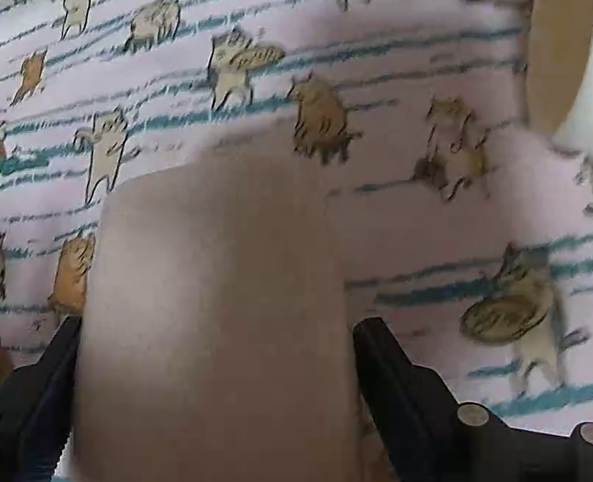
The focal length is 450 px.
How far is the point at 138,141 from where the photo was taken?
19.6cm

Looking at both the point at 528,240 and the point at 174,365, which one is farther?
the point at 528,240

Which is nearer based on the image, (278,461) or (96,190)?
(278,461)

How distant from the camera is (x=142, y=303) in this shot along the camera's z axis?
85mm

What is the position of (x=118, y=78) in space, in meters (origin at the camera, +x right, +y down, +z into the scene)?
(-0.092, -0.085, 0.212)

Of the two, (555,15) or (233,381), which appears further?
(555,15)

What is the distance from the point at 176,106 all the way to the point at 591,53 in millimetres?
173

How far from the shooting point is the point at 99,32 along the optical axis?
0.754 ft

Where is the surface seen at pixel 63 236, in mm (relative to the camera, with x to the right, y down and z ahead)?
(-107, -1, 188)

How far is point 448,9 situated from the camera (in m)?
0.18

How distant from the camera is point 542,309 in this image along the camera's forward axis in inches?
5.47

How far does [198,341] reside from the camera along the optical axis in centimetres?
7.9

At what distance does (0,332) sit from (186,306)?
6.09 inches

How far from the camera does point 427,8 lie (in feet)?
0.61

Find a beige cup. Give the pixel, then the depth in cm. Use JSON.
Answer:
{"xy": [217, 386], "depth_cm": 7.5}

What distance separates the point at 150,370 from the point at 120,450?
0.02 meters

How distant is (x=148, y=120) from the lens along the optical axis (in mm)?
199

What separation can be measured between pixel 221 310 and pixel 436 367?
0.09 meters
